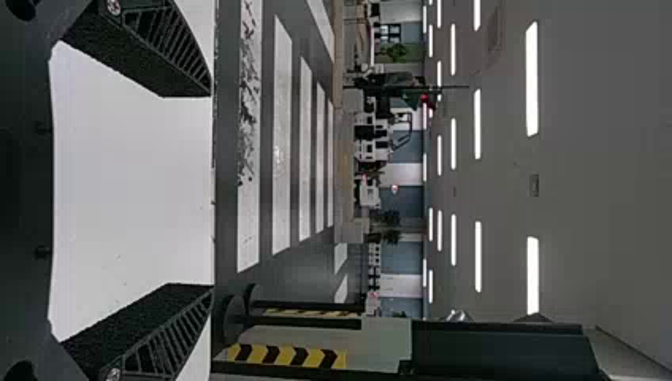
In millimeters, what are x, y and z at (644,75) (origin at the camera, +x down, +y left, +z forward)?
(-738, -1967, 2220)

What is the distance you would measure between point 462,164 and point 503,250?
3157 mm

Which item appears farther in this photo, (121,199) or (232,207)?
(232,207)

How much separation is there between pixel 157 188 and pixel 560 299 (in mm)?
3760

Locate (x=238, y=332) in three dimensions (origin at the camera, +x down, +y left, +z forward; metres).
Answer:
(0.988, 0.709, 2.361)

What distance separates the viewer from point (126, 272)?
0.42 metres

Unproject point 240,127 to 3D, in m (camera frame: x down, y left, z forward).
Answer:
(-0.443, 0.733, 2.488)

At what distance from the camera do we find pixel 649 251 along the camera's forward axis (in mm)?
2158

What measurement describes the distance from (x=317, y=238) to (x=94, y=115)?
4.84 metres

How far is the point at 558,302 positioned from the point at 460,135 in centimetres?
514.7

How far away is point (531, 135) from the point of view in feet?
12.95

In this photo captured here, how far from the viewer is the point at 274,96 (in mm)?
3214

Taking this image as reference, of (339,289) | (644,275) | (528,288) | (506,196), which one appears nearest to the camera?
(644,275)

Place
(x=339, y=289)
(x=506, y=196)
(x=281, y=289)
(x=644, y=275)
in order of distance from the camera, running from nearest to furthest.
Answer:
(x=644, y=275)
(x=281, y=289)
(x=506, y=196)
(x=339, y=289)

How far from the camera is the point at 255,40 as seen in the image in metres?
2.75

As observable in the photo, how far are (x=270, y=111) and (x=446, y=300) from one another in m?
8.02

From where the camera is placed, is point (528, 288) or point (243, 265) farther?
point (528, 288)

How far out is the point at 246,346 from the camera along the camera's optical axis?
231.5cm

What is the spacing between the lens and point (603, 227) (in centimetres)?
262.1

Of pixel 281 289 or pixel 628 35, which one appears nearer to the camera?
pixel 628 35

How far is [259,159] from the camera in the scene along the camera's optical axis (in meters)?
2.84

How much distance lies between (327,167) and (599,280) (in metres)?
4.09

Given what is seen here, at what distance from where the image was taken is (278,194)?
10.940 ft
